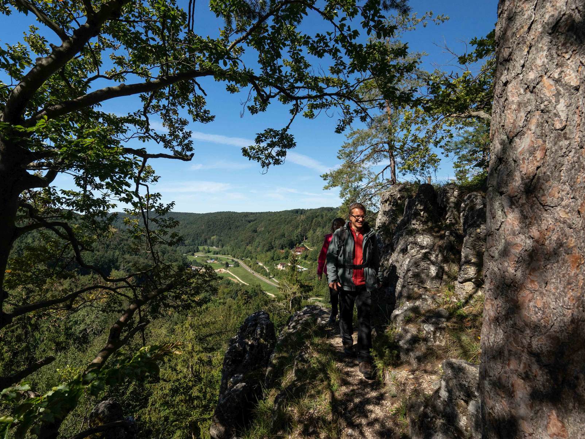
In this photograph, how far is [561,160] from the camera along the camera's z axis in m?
1.41

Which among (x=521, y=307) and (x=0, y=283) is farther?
(x=0, y=283)

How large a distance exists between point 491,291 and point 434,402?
196 cm

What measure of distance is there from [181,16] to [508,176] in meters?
5.69

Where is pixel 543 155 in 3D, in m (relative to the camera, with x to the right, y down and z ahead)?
(1.45, -0.37, 1.45)

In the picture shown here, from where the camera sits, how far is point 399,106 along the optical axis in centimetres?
607

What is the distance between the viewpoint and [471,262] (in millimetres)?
4906

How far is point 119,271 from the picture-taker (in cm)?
6990

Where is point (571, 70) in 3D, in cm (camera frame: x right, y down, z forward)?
(156, -83, 141)

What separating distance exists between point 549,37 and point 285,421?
15.8 ft

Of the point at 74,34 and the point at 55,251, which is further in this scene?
the point at 55,251

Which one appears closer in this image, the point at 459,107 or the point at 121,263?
the point at 459,107

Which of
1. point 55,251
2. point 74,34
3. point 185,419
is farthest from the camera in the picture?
point 185,419

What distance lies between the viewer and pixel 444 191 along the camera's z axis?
632 cm

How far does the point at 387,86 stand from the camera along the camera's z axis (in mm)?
5155

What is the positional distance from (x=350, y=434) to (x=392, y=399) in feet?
2.45

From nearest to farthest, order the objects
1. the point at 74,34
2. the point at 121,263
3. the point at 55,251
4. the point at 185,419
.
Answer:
the point at 74,34, the point at 55,251, the point at 185,419, the point at 121,263

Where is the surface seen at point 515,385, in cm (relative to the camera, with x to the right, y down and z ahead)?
(131, 98, 148)

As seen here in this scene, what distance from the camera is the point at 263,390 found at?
192 inches

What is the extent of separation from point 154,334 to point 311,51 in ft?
143

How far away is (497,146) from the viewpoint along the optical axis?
167 cm

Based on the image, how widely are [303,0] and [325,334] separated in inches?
265

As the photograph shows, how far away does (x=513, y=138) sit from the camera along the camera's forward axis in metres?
1.56
